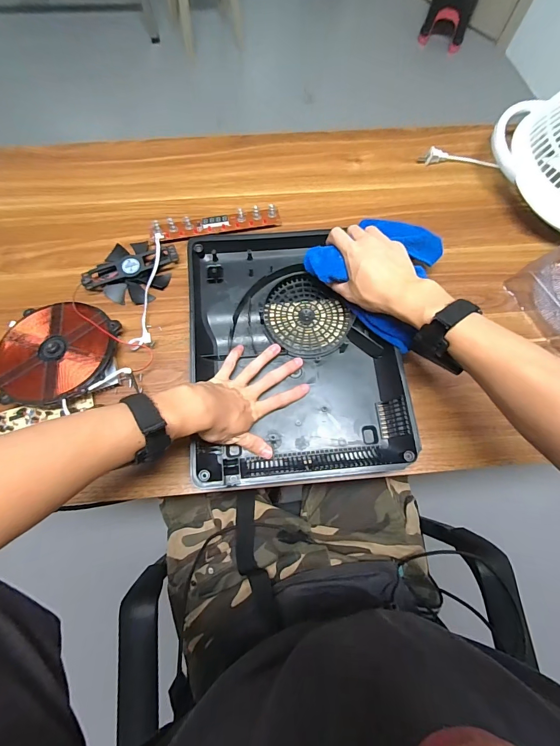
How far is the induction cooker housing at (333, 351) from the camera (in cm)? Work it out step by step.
Edge pixels: (304, 231), (304, 483)
Real size ≈ 34.2 cm
Size in the image = 483 − 231 = 252 px
Focal length ≈ 360 px
Distance from the camera = focal length × real size ÷ size in the image = 360 × 34.2 ÷ 252 = 48.9 cm
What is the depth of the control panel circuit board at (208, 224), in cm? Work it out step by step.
Edge pixels: (151, 233), (279, 215)
Real size ≈ 20.6 cm
Size in the image = √((279 − 151)² + (233 − 215)²) = 129 px
Distance from the camera = focal length × real size ÷ size in the image = 360 × 20.6 ÷ 129 = 57.5 cm
